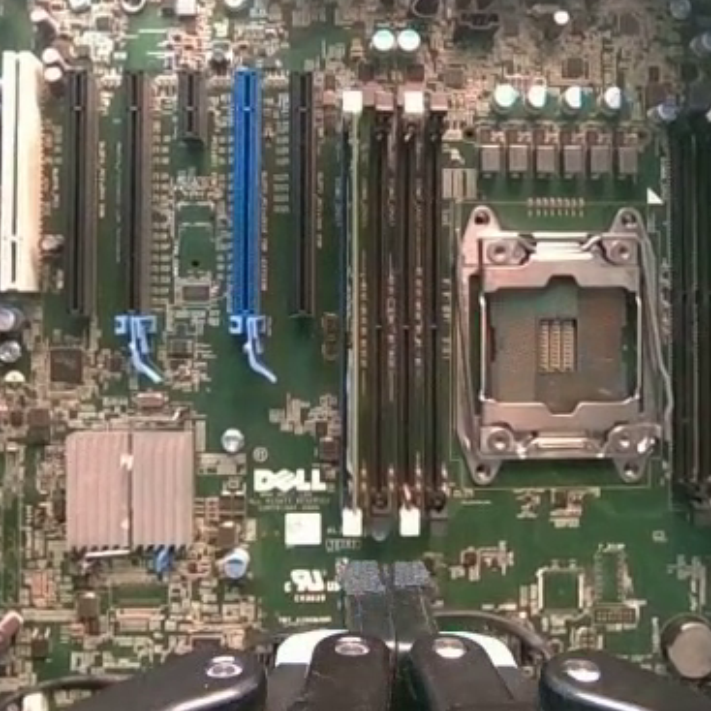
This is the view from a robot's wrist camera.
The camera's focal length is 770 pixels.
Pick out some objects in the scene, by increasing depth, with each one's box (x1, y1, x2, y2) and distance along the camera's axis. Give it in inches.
- blue PCIe slot: [229, 68, 277, 384]; 10.8 in
- black PCIe slot: [64, 68, 99, 318]; 10.9 in
- black PCIe slot: [122, 72, 153, 314]; 10.9 in
- black RAM slot: [176, 72, 209, 147]; 10.9 in
- black PCIe slot: [289, 72, 320, 316]; 11.0 in
- black PCIe slot: [393, 122, 420, 502]; 11.1 in
- black PCIe slot: [360, 110, 393, 513]; 11.1 in
- black PCIe slot: [670, 126, 697, 490]; 11.4 in

